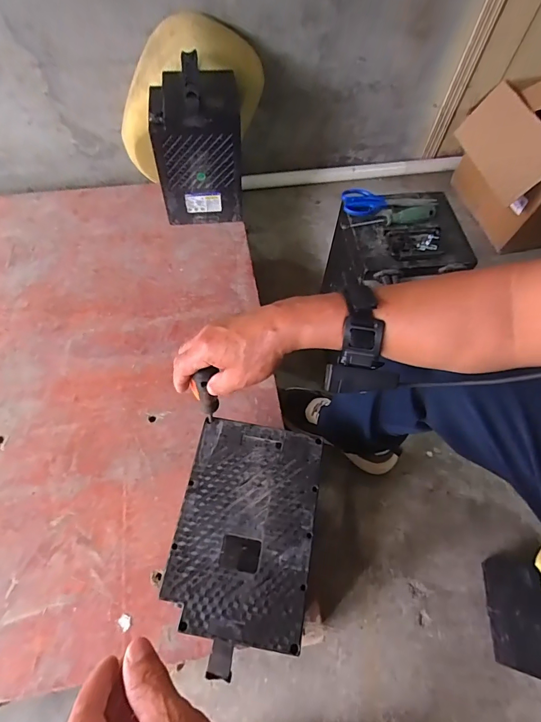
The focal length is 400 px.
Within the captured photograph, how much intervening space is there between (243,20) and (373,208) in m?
0.570

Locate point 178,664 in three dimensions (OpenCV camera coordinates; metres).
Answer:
(-0.132, 0.435, 0.574)

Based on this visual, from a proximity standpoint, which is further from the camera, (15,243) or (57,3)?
(15,243)

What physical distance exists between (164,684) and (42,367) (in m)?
0.667

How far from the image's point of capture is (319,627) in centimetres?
60.7

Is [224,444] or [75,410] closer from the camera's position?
[224,444]

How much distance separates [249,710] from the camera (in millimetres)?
632

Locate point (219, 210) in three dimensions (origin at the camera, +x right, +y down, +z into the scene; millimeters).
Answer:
(-118, -351, 938)

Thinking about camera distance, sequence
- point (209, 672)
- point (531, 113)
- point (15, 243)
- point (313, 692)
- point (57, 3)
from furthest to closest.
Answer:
point (531, 113)
point (15, 243)
point (57, 3)
point (313, 692)
point (209, 672)

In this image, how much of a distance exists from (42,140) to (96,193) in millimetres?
183

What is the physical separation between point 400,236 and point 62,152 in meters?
0.883

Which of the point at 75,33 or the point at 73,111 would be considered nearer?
the point at 75,33

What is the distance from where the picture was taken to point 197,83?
2.456 ft

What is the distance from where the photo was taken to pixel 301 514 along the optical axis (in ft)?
1.748

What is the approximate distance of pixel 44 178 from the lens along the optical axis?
1.066m

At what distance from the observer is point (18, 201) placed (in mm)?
959

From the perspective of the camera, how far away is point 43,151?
3.289 feet

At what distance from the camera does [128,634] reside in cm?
58.3

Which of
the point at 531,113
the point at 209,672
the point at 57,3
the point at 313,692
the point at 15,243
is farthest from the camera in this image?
the point at 531,113

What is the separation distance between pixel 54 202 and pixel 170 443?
0.667m

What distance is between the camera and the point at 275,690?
0.647 metres

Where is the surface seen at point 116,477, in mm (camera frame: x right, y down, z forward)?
(-266, 201, 690)

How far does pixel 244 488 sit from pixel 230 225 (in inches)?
25.75
